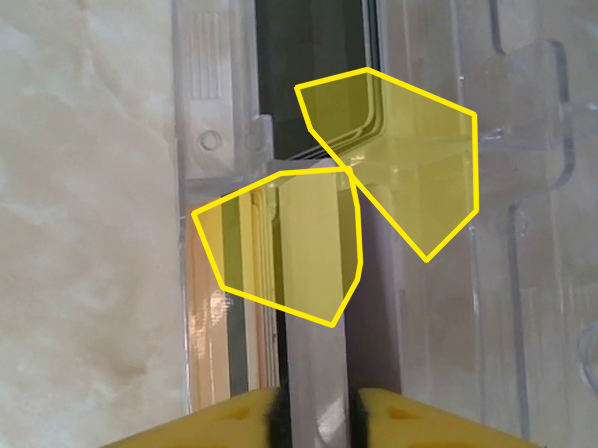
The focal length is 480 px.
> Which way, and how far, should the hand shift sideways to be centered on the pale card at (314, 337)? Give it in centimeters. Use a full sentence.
Taken left-right from the claw, the pale card at (314, 337) is located 0.1 centimetres to the left.
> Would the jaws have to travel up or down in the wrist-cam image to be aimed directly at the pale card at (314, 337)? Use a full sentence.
For the fingers to point right at the pale card at (314, 337), the wrist-cam view says move up.
